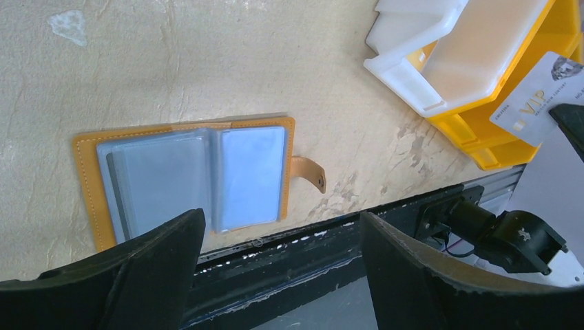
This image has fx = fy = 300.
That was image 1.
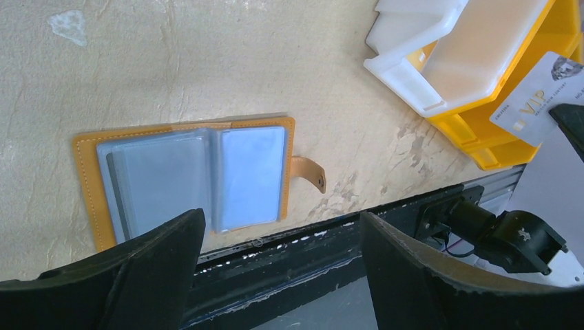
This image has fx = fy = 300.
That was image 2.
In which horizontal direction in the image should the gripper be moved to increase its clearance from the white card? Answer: Left
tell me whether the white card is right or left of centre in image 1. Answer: Right
